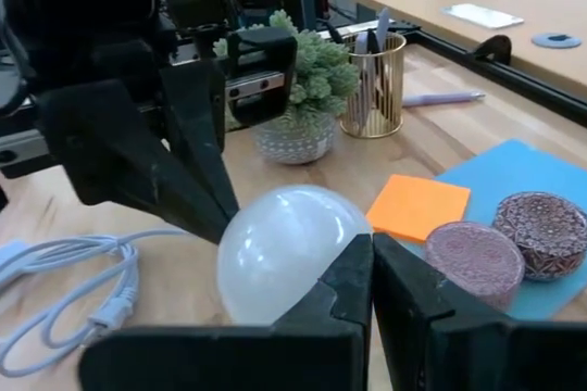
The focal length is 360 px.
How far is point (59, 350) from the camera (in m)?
0.248
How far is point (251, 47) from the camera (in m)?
0.188
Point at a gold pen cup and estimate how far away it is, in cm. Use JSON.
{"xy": [371, 120], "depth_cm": 41.7}
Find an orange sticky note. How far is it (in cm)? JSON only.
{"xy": [419, 204], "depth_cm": 31.3}
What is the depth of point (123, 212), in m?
0.363
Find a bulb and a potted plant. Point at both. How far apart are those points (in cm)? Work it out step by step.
Bulb: at (290, 232), depth ≈ 11.3 cm
Potted plant: at (292, 137), depth ≈ 35.0 cm
Difference in the image plane ≈ 7.6 cm
Depth difference = 35.0 − 11.3 = 23.7 cm
Distance = √(difference in the image plane² + depth difference²) = √(7.6² + 23.7²) = 24.9 cm
